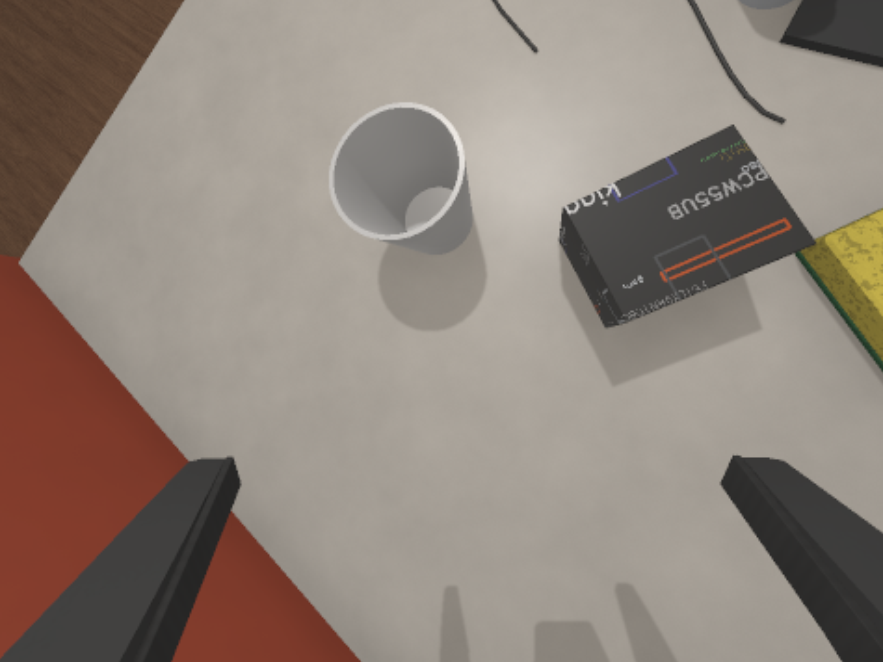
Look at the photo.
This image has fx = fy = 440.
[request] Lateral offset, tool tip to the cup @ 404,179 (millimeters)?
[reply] Just about 18 millimeters left.
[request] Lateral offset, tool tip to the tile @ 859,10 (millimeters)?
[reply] Just about 262 millimeters right.
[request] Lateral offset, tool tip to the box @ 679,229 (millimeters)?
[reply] Just about 121 millimeters right.
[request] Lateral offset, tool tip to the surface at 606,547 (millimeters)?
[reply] Just about 114 millimeters right.
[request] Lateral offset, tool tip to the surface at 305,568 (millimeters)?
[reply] Just about 91 millimeters left.
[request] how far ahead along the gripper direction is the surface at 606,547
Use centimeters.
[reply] Around 11.8 centimeters to go.
